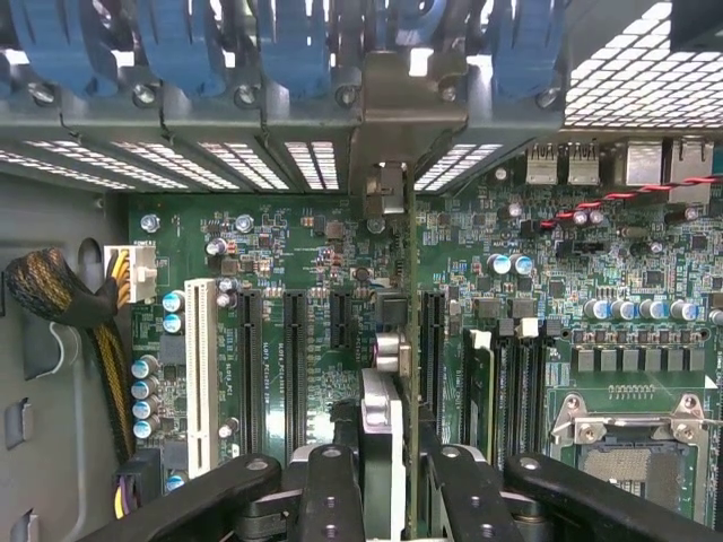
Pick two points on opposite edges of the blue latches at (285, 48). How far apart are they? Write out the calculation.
Physical span ≈ 1.2 cm
Endpoints: (259, 50), (327, 46)
Span in the image = √((327 - 259)² + (50 - 46)²) = 68 px
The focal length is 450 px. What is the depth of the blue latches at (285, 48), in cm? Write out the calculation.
Depth = focal length × physical span / span in the image = 450 × 1.2 / 68 = 7.9 cm
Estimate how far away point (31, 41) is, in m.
0.075
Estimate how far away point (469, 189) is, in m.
0.200
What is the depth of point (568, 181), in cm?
18.6
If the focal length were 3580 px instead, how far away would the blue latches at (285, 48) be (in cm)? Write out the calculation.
Depth = focal length × physical span / span in the image = 3580 × 1.2 / 68 = 63.2 cm
